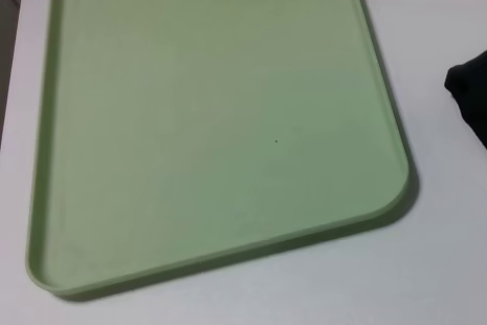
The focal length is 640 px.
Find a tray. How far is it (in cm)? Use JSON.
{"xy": [208, 117], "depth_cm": 47.9}
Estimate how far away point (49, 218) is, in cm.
45.4
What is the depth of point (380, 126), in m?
0.448
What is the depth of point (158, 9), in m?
0.549
